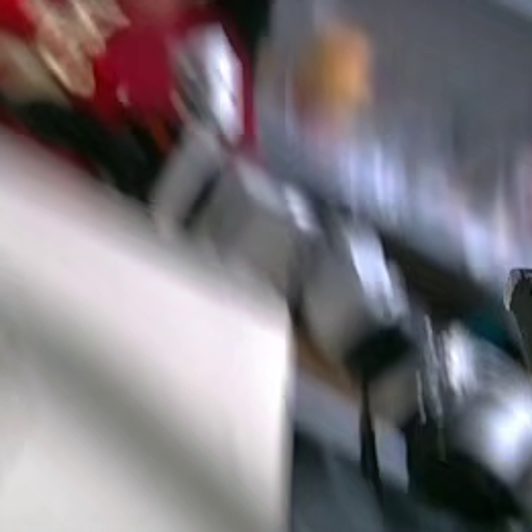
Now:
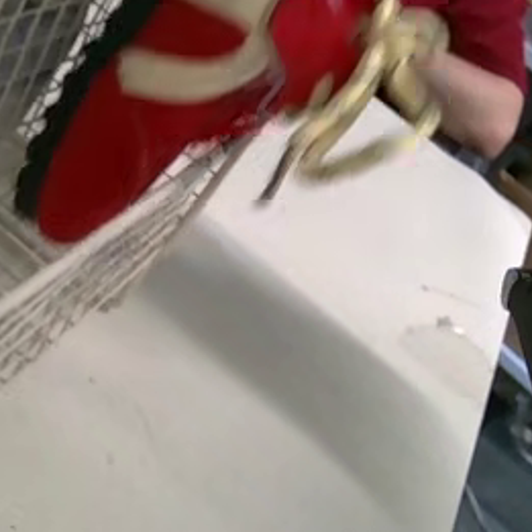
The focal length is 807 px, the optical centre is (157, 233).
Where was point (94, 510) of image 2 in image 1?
out of view
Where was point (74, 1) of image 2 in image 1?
out of view
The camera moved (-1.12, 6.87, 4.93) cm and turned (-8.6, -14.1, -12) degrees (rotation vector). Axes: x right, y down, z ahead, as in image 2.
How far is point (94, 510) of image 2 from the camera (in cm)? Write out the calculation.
Match in image 1: out of view, so can't triangulate
Estimated depth ≈ 26.2 cm
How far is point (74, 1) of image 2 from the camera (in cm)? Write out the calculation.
Match in image 1: out of view, so can't triangulate
Estimated depth ≈ 23.5 cm
